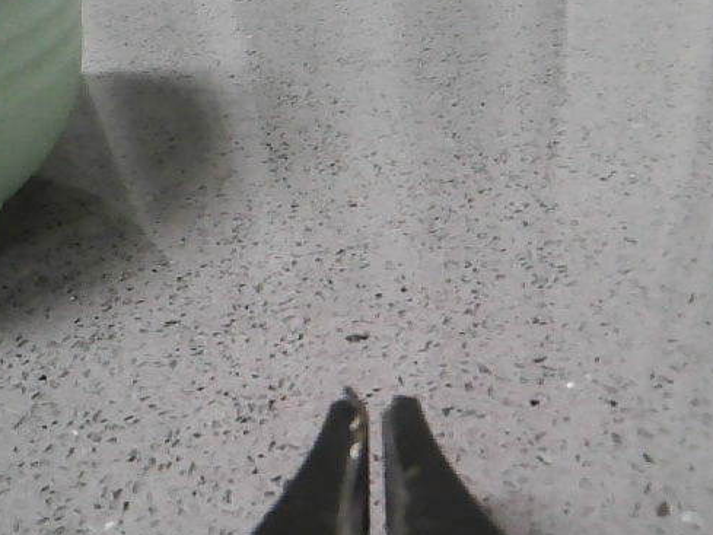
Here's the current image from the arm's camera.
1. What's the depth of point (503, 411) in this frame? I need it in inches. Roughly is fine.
7
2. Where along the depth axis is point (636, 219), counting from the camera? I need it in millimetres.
221
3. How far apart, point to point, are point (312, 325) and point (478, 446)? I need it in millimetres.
60
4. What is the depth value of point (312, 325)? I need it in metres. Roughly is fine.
0.20
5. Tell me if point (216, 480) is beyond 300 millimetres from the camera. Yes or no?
No
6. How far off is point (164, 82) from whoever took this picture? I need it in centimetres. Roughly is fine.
35
